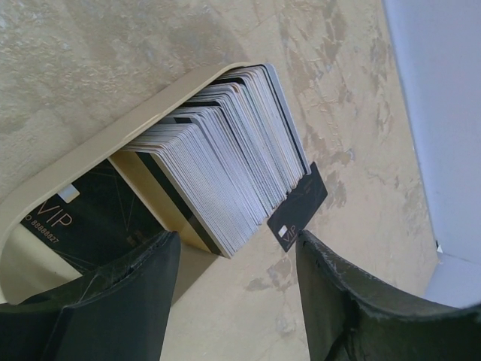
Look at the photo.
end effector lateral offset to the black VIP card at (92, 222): Left by 8.6 cm.
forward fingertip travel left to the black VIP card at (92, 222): 2.8 cm.
